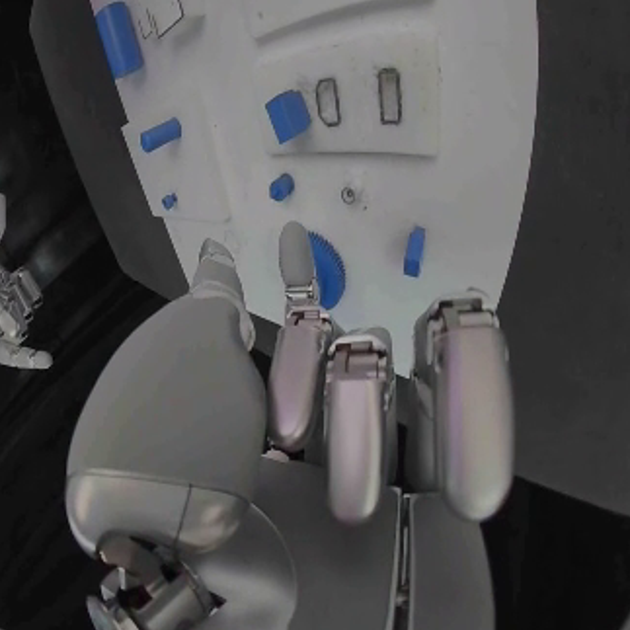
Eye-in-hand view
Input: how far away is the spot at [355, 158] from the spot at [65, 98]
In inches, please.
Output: Just about 19.9 inches.
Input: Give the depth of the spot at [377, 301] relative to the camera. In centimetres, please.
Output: Around 20.8 centimetres.
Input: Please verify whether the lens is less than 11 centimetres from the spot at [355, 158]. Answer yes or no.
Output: No
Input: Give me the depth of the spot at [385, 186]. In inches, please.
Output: I'd say 6.2 inches.
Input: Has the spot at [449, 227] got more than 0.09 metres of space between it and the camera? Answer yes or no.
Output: Yes
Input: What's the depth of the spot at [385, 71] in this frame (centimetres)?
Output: Roughly 11.5 centimetres.
